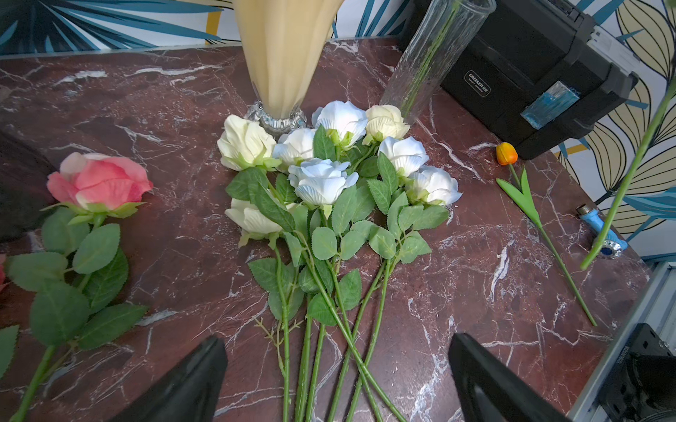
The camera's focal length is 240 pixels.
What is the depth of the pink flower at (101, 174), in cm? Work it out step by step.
Real size ≈ 4.6 cm
Edges: (97, 203), (104, 155)
Apparent size = √((104 − 97)² + (203 − 155)²) = 49 px
Distance = focal length × real size / apparent size = 240 × 4.6 / 49 = 22.5 cm
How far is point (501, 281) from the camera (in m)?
0.380
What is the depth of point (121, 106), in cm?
31.9
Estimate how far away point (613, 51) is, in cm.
40.9
